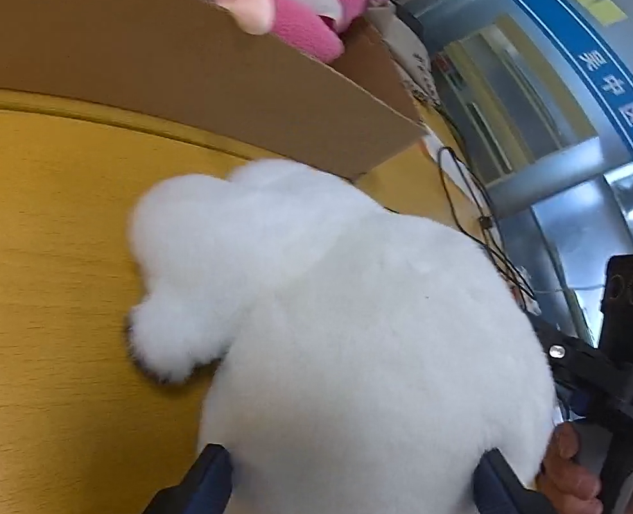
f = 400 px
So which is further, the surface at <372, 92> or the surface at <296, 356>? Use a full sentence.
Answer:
As for the surface at <372, 92> and the surface at <296, 356>, the farther away is the surface at <372, 92>.
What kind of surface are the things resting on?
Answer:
A yellowish wooden tabletop
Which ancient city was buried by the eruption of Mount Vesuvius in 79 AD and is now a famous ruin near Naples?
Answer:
Pompeii
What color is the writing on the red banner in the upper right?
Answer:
The banner is blue, not red, and its writing is white.
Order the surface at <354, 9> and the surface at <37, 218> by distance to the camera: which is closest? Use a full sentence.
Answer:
Out of the surface at <354, 9> and the surface at <37, 218>, closest to the camera is the surface at <37, 218>.
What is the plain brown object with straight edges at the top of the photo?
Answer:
It is a cardboard box.
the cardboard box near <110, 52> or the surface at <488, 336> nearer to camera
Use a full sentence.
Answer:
Between the cardboard box near <110, 52> and the surface at <488, 336>, the lens is nearest to the surface at <488, 336>.
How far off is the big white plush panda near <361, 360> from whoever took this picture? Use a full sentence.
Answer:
The camera depth at the big white plush panda near <361, 360> is 10.5 centimeters.
